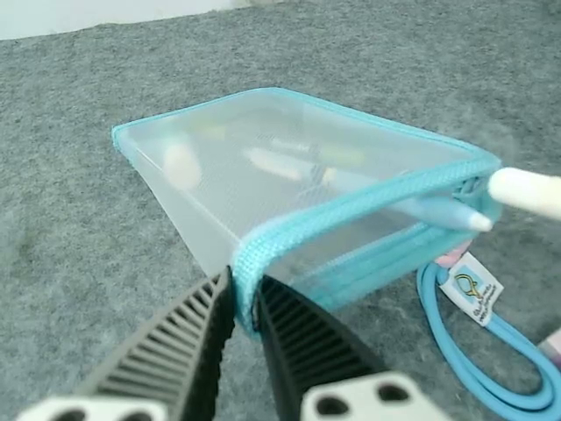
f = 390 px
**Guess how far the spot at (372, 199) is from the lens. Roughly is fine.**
roughly 13 centimeters

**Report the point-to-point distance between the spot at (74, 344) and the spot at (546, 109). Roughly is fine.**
roughly 35 centimeters

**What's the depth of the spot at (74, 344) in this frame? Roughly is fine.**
roughly 21 centimeters

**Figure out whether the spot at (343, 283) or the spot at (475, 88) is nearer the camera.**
the spot at (343, 283)

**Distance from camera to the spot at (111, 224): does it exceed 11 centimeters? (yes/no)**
yes

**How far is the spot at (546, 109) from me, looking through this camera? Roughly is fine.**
roughly 30 centimeters

